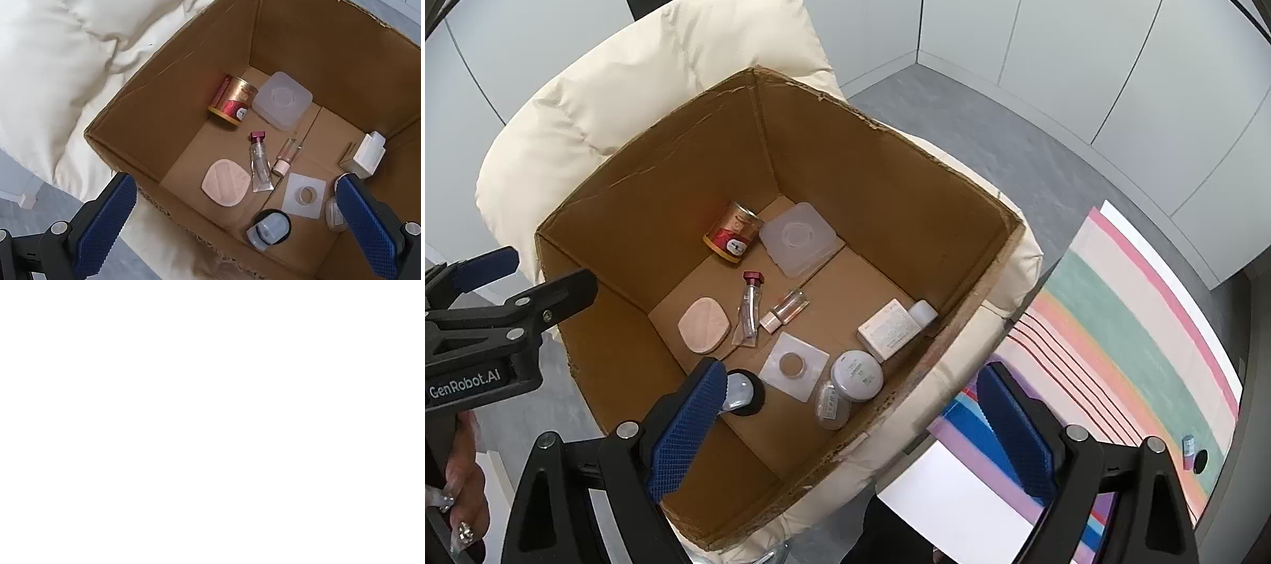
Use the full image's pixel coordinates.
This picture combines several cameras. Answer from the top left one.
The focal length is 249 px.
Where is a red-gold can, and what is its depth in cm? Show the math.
Position in the image: (233, 100)
Edges: (222, 119), (244, 80)
Size in the image = √((244 - 222)² + (119 - 80)²) = 45 px
Physical size ≈ 6.7 cm
Distance from the camera = focal length · physical size / size in the image = 249 · 6.7 / 45 = 37.1 cm
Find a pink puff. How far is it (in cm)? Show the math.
Position in the image: (225, 182)
Edges: (213, 200), (239, 165)
Size in the image = √((239 - 213)² + (200 - 165)²) = 44 px
Physical size ≈ 6.6 cm
Distance from the camera = focal length · physical size / size in the image = 249 · 6.6 / 44 = 37.3 cm
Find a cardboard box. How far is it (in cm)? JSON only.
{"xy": [318, 28], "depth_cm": 30.9}
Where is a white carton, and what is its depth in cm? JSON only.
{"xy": [368, 156], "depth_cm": 34.0}
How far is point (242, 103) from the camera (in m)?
0.374
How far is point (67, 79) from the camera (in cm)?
23.1
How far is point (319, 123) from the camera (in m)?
0.418
